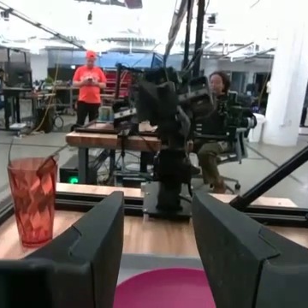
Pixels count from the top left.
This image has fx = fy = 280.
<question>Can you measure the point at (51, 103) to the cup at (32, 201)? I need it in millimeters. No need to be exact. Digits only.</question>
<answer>5134</answer>
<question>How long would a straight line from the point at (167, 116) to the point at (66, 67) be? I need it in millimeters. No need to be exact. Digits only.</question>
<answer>5266</answer>
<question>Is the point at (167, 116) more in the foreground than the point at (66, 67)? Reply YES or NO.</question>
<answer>YES</answer>
